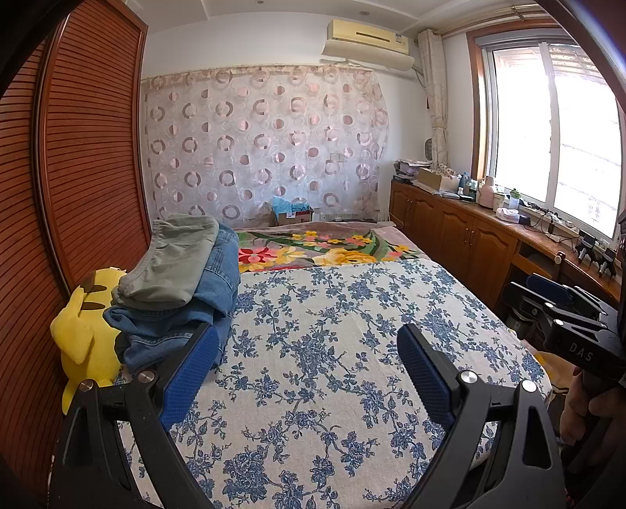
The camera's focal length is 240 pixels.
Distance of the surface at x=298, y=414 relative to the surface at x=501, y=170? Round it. around 2.2m
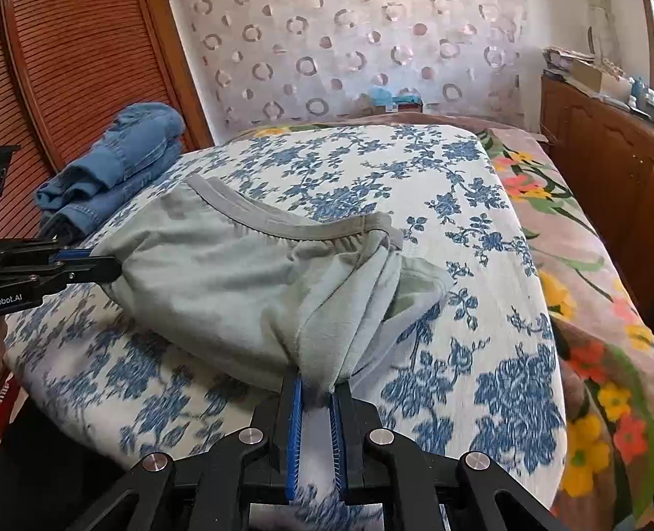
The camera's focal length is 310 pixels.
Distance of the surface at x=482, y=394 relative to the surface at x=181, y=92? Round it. around 1.6m
